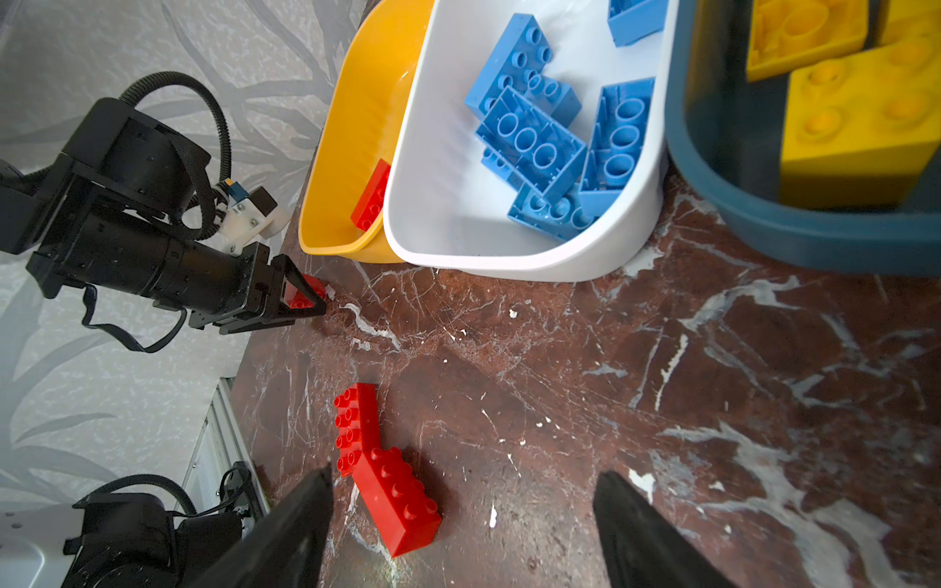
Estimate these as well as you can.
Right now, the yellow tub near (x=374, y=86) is 40.5 cm from the gripper tips.
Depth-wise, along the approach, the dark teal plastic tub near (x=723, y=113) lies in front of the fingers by 10.0 cm.
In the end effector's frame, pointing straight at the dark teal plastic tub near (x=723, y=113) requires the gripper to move up.
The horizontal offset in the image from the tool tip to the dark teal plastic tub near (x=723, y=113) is 11.8 cm to the right.
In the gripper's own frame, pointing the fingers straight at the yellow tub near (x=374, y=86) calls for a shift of 9.1 cm to the left and 11.7 cm up.
